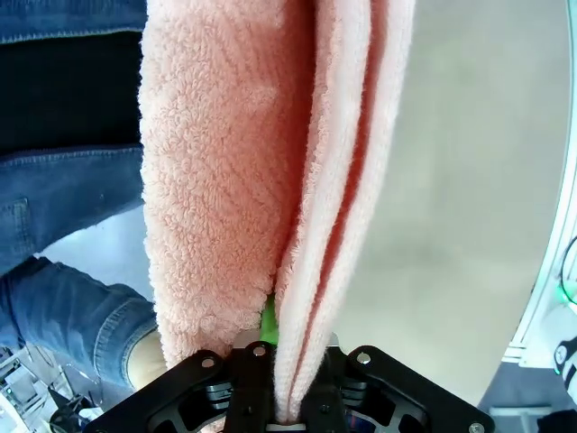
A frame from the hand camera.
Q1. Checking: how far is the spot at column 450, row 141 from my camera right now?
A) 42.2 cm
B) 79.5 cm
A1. A

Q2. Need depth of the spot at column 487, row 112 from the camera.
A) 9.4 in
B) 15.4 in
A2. B

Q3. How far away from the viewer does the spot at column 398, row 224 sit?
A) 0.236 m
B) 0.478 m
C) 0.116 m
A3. B

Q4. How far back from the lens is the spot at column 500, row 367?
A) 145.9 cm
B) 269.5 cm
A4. A

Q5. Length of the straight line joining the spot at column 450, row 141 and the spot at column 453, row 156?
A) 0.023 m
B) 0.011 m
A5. A

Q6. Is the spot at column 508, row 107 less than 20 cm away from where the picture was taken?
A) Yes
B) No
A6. B

